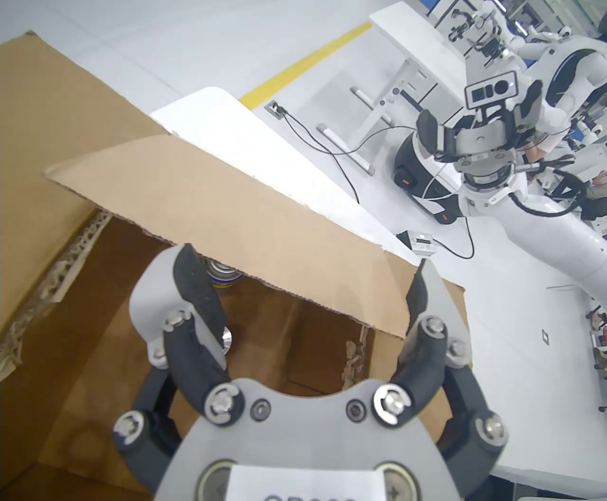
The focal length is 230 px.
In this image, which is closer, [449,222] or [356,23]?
[449,222]

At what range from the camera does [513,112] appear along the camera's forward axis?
0.233m

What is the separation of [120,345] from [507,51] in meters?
1.519

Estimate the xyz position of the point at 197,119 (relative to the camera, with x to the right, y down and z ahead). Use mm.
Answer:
(-198, -231, 389)

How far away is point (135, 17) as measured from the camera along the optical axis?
1.133 metres

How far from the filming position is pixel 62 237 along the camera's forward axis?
12.9cm

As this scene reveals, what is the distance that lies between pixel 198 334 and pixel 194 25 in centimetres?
201.1

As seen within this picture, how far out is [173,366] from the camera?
6.4cm

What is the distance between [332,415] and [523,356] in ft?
7.925

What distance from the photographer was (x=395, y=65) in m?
2.434

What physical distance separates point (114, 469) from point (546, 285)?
338.2 cm

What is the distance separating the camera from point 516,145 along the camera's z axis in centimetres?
25.1

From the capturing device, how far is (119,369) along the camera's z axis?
0.229 metres

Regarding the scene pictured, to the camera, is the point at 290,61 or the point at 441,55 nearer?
the point at 441,55

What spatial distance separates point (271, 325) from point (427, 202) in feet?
5.404

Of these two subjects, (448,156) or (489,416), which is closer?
(489,416)

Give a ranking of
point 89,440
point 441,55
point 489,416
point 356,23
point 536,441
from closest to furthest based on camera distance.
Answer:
point 489,416 < point 89,440 < point 441,55 < point 536,441 < point 356,23

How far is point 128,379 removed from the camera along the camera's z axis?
229 millimetres

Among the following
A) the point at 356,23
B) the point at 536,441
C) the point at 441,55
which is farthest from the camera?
the point at 356,23

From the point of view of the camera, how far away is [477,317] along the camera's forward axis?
1550 mm

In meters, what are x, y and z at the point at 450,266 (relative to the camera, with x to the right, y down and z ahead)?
(1.009, 0.119, 1.602)

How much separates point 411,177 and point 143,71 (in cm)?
164.7

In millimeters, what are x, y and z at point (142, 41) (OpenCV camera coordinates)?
(-891, -1106, 1099)
